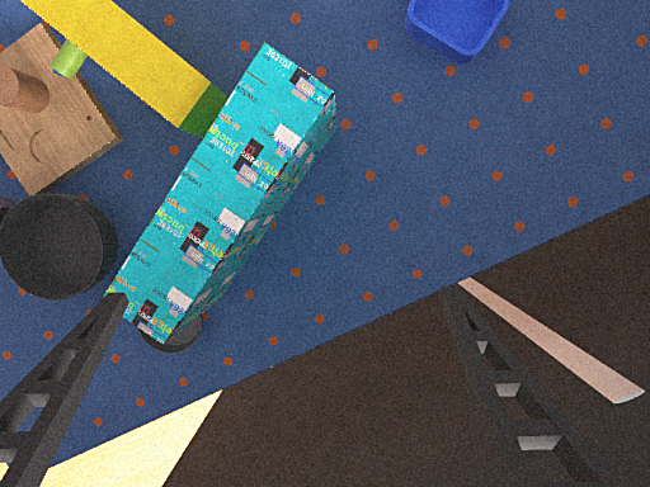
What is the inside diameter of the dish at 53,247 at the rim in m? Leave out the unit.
0.109

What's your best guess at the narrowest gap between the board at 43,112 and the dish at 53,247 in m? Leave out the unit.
0.011

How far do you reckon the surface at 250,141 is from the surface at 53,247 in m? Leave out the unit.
0.310

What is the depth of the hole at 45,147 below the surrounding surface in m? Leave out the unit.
0.004

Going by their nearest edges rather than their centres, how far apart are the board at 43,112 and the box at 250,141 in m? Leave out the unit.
0.125

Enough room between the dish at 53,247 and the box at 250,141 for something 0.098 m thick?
no

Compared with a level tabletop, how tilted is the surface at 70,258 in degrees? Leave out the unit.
0

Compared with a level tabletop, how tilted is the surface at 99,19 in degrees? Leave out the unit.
0

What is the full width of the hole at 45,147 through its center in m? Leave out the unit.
0.037

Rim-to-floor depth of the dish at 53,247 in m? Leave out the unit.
0.038

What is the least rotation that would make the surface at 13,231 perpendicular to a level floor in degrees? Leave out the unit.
6

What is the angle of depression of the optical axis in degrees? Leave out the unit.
83

